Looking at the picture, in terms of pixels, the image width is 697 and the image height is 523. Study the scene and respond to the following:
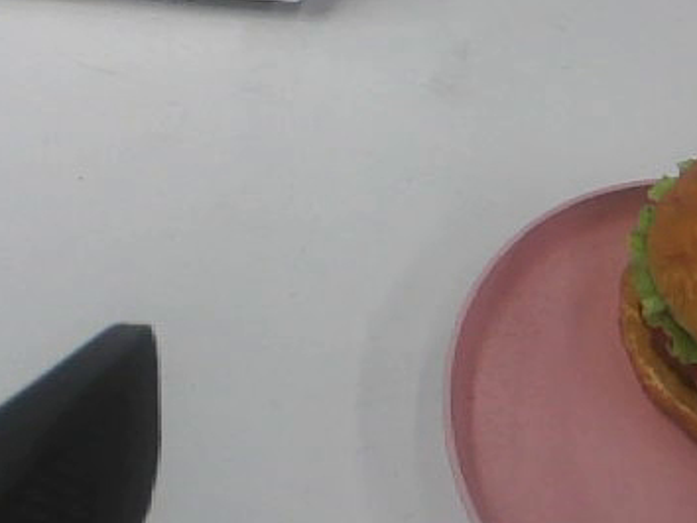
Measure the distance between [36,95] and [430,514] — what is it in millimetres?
297

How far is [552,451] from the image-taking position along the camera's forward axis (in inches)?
14.79

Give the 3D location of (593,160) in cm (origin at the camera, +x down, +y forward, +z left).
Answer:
(-4.8, 46.6, -11.9)

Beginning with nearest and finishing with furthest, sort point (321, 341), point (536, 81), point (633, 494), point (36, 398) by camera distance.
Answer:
point (36, 398) → point (633, 494) → point (321, 341) → point (536, 81)

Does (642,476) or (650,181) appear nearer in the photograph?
(642,476)

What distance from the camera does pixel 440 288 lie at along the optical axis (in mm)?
430

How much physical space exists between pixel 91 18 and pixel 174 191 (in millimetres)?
142

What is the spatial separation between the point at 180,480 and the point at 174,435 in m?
0.019

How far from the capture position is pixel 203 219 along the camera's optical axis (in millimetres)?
462

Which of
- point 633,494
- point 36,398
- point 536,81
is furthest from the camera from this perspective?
point 536,81

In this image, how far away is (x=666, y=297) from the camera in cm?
34.2

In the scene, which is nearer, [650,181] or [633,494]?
[633,494]

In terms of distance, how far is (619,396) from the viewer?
15.20 inches

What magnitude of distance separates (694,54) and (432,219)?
7.13 inches

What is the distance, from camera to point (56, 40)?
542 millimetres

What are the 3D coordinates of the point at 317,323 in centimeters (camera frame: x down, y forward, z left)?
(2.6, 42.4, 1.2)

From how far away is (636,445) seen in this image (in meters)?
0.375

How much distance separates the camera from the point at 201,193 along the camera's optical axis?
1.543 ft

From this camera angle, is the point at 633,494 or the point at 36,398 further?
the point at 633,494

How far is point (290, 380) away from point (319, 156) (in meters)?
0.121

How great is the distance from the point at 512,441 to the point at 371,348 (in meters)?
0.071

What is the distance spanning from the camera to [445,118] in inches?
19.27

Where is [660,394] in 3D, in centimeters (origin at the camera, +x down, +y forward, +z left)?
(5.0, 36.9, -11.7)
